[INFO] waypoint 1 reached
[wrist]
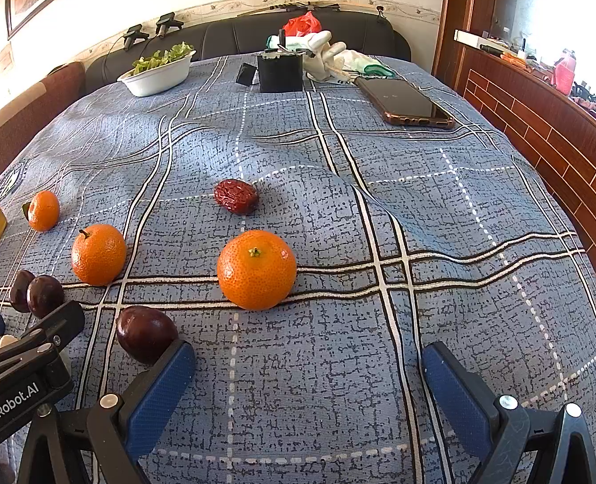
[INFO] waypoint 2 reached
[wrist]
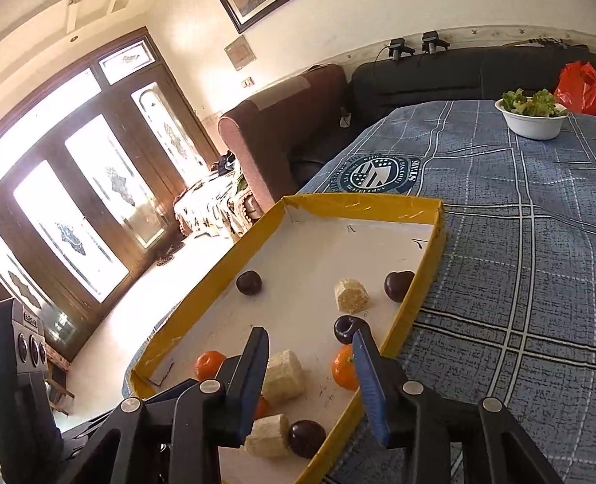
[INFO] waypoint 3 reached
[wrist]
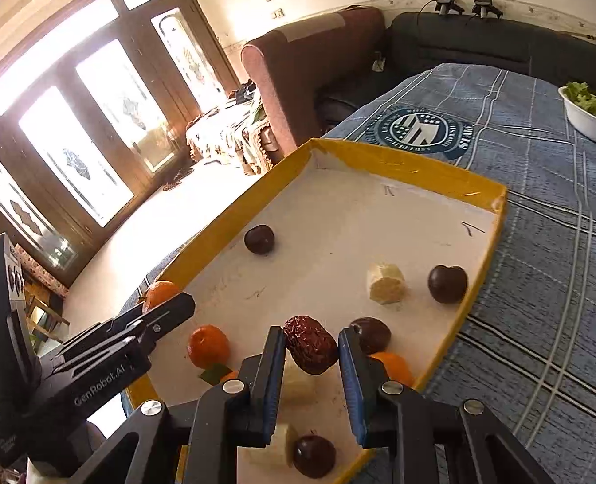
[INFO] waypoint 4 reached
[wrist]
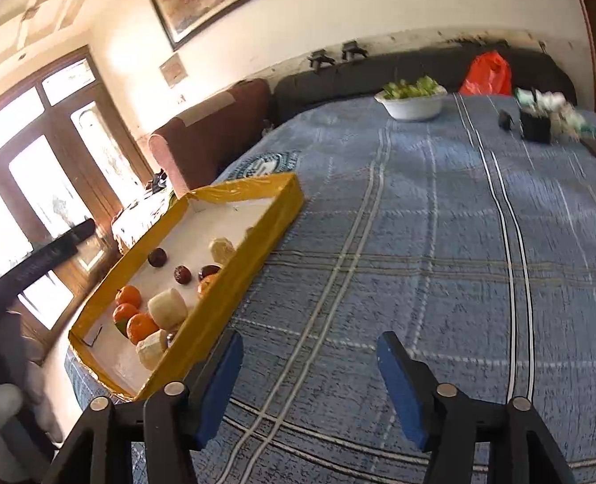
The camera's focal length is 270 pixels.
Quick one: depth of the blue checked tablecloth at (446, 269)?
7.8 in.
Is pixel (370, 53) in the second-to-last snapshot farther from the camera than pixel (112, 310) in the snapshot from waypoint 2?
No.
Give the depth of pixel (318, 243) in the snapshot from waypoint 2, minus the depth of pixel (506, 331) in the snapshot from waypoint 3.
7.6 in.
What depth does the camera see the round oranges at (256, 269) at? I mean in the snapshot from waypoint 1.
4.3 in.
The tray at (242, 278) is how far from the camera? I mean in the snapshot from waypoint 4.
10.0 in.
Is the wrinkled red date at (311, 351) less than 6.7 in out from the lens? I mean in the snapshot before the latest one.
Yes.
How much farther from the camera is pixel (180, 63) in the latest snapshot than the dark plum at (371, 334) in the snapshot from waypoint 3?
70.0 in.
